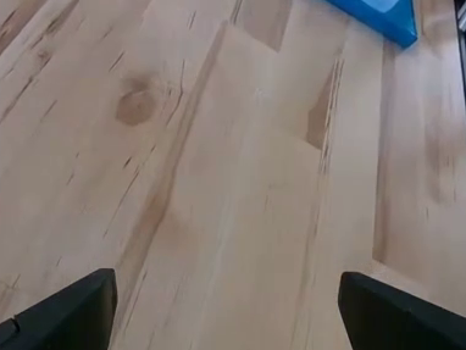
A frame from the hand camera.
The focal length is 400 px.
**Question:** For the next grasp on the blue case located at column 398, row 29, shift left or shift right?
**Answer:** right

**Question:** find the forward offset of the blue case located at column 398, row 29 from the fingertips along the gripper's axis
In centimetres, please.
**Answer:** 27.1 cm

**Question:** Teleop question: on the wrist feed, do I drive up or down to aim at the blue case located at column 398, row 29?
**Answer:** up

